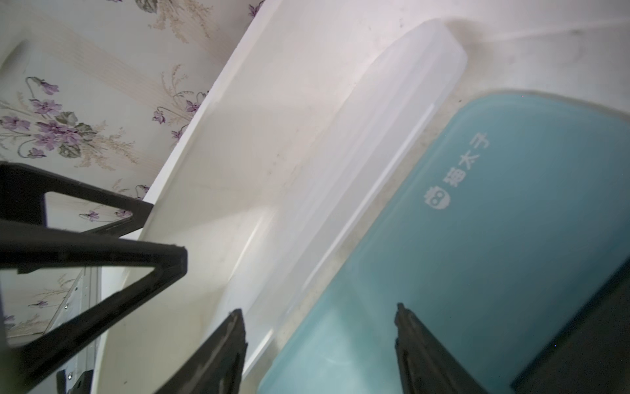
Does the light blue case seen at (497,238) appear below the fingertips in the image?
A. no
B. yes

A

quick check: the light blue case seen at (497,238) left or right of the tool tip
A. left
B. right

B

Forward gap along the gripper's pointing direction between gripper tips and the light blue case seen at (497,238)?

1.3 centimetres.

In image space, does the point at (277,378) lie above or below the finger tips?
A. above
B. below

B

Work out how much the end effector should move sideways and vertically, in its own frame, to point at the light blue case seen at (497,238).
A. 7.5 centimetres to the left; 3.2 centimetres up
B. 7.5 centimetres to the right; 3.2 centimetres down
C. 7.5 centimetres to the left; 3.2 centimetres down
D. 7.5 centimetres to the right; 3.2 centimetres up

D

